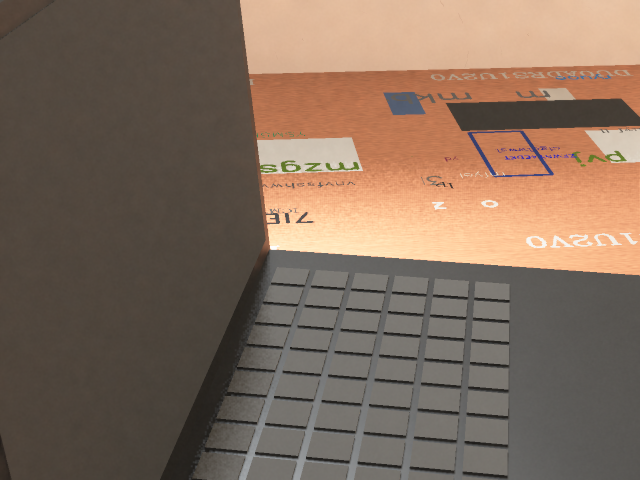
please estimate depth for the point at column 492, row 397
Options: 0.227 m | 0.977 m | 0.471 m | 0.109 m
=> 0.471 m
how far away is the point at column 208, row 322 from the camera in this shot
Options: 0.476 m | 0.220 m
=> 0.476 m
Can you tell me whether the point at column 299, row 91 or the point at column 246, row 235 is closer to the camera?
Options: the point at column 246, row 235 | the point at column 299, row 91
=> the point at column 246, row 235
